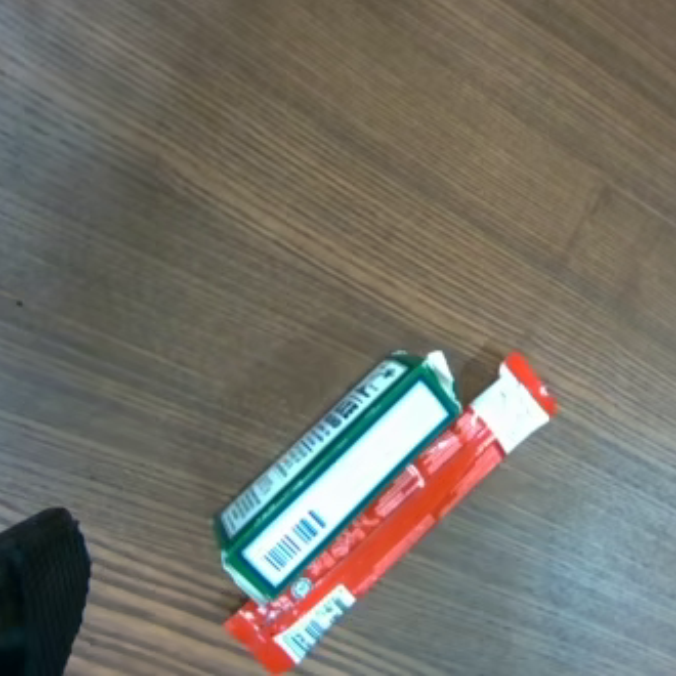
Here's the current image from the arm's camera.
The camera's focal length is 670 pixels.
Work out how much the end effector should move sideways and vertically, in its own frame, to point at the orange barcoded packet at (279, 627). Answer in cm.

Left 5.2 centimetres, down 14.3 centimetres.

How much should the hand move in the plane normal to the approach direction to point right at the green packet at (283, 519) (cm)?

Left 4.4 centimetres, down 8.6 centimetres.

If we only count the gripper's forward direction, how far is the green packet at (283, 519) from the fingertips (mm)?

95 millimetres.

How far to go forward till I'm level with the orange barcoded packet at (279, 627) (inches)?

3.9 inches.

